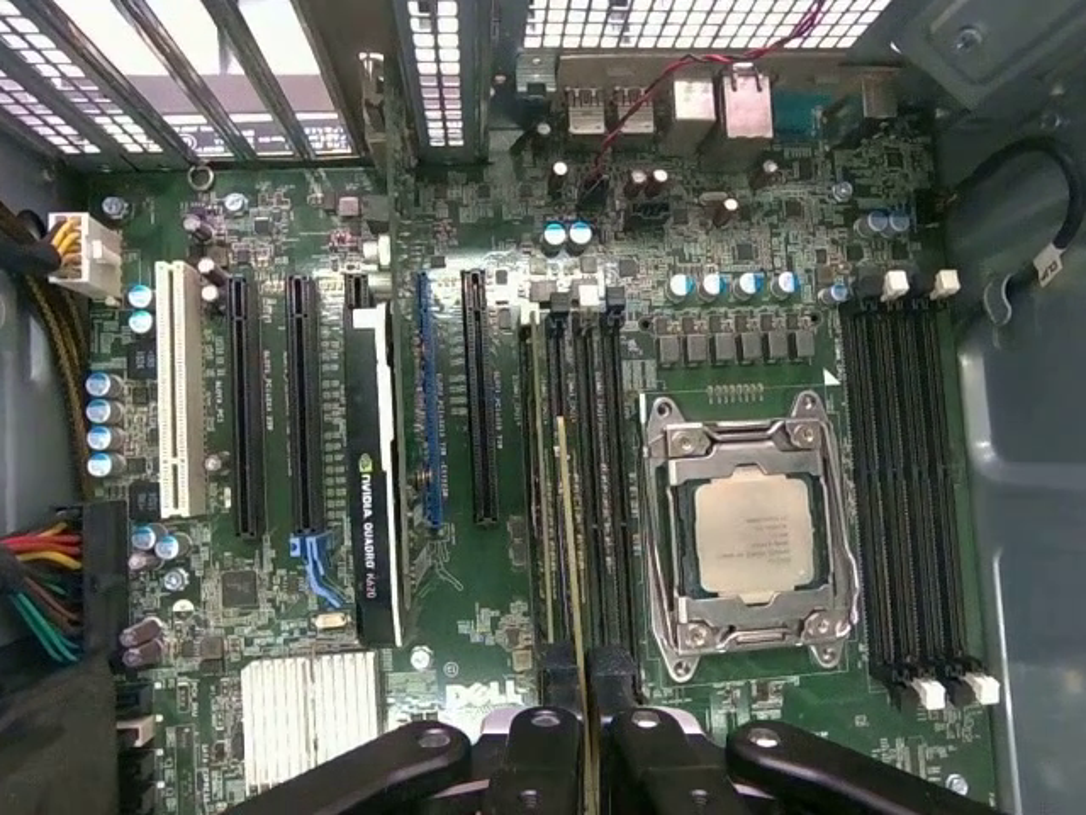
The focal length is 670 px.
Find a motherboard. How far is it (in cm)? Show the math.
Pixel: (447, 425)
Opposite edges: (96, 489), (963, 460)
Span in pixels = √((963 - 96)² + (489 - 460)²) = 867 px
Actual span ≈ 31.6 cm
Distance = focal length × actual span / span in pixels = 670 × 31.6 / 867 = 24.4 cm
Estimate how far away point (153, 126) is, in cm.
21.2
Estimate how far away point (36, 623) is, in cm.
19.4
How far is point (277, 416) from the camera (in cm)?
23.8
